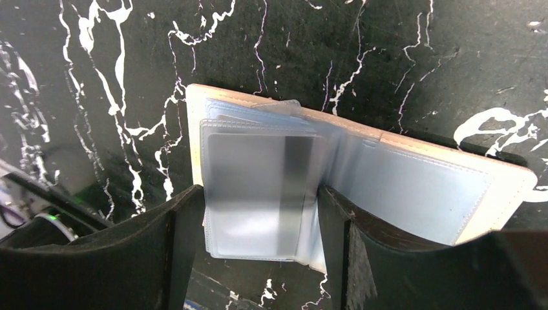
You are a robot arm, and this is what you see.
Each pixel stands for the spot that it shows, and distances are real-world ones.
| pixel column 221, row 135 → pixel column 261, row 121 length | 1 inch. |
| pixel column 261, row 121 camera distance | 5 inches. |
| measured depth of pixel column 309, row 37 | 5 inches. |
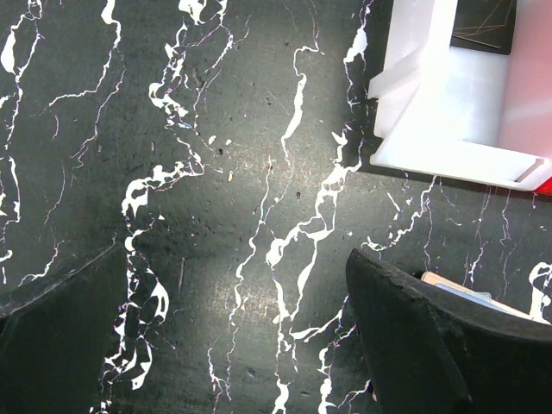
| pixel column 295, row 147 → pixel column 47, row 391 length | 9 inches. |
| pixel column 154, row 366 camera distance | 10 inches. |
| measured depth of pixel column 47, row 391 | 3 inches. |
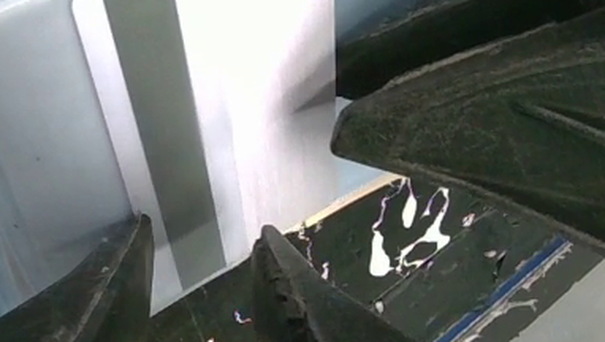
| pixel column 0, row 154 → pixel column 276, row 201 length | 3 inches. |
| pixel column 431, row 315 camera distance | 12 inches. |
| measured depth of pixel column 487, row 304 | 13 inches. |
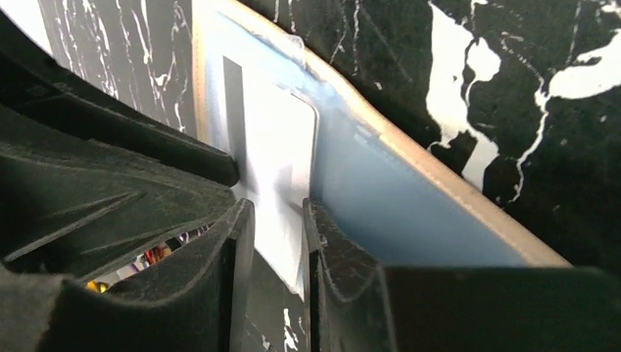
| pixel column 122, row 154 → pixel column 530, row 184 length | 5 inches. |
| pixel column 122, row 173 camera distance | 5 inches. |
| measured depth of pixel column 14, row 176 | 5 inches. |
